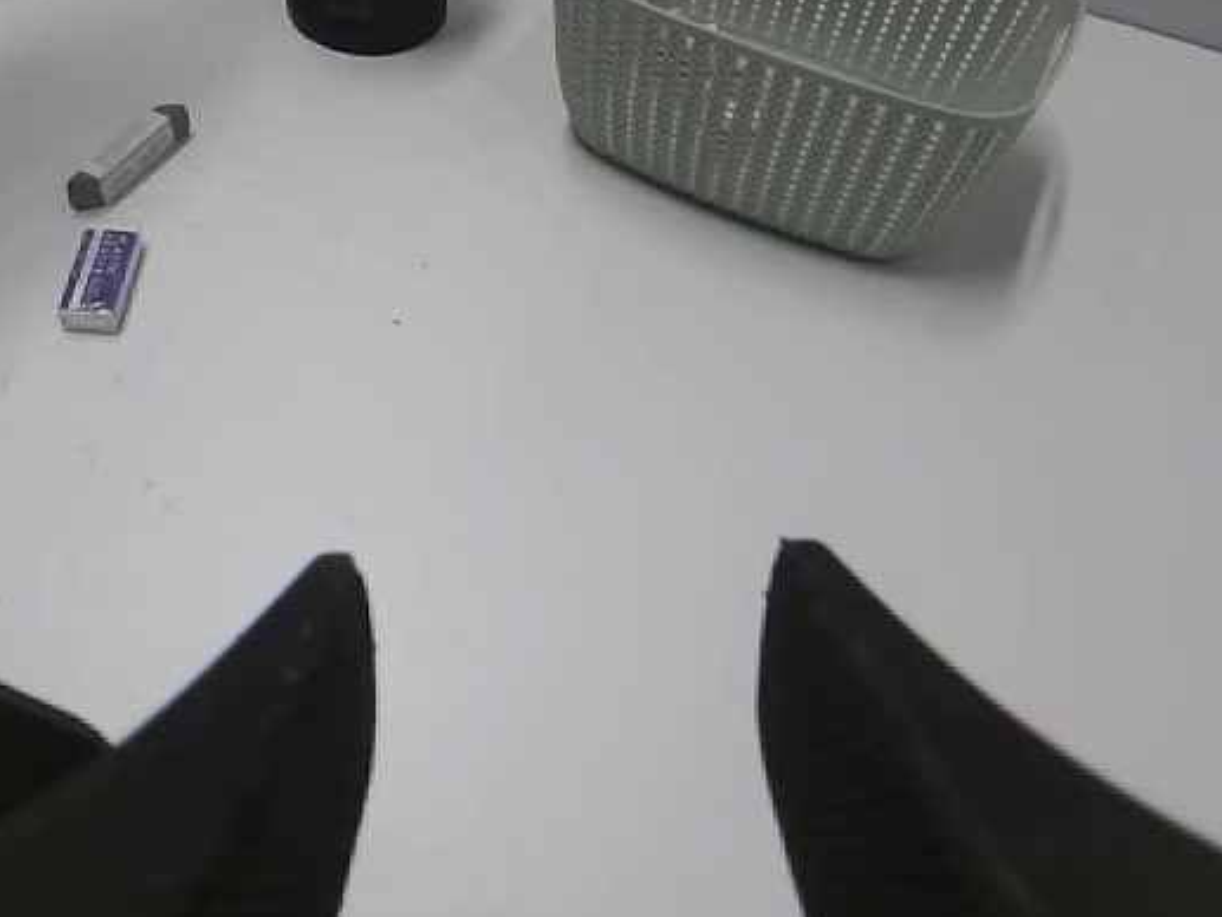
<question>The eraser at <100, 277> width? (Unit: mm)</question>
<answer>24 millimeters</answer>
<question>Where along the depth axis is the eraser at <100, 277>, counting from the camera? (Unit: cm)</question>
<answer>43.6 centimeters</answer>
